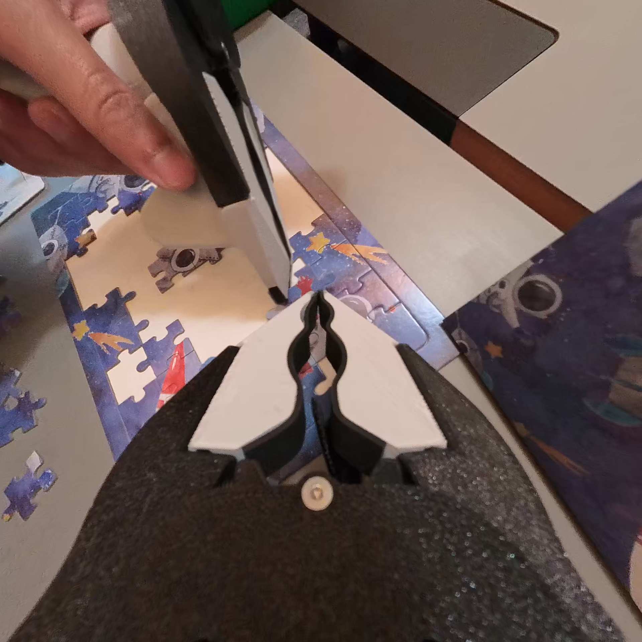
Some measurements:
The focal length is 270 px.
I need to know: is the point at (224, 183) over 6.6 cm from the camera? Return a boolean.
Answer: True
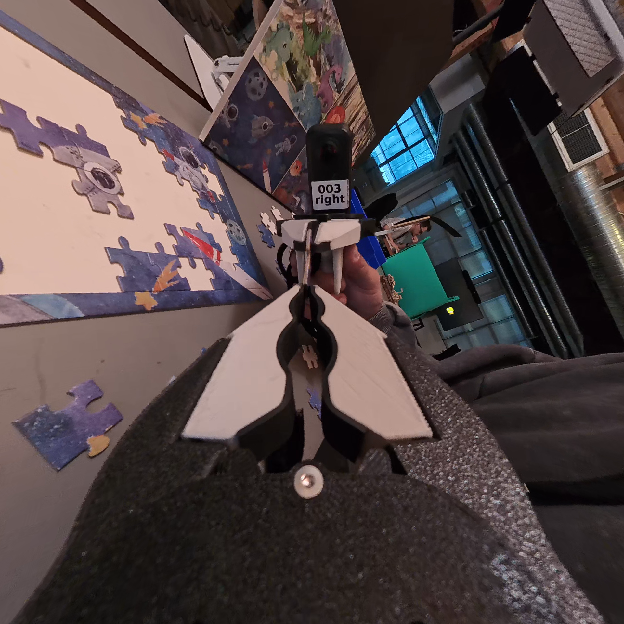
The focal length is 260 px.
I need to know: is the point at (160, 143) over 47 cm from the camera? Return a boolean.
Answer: False
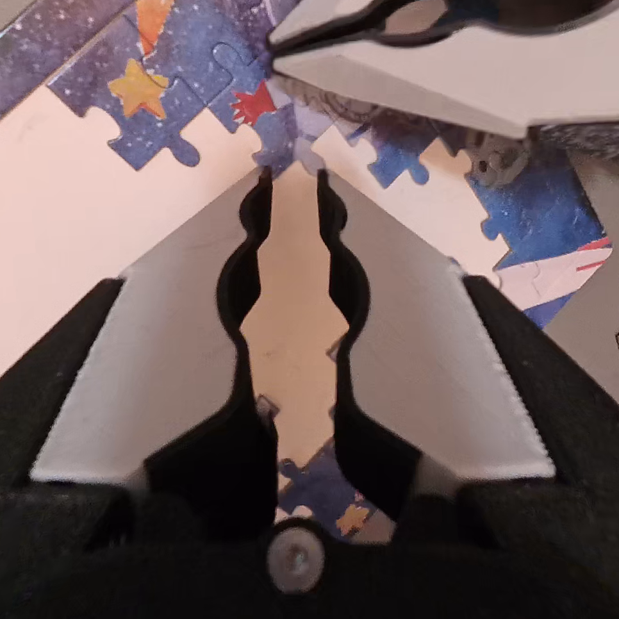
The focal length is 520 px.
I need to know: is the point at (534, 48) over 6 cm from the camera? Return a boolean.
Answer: True
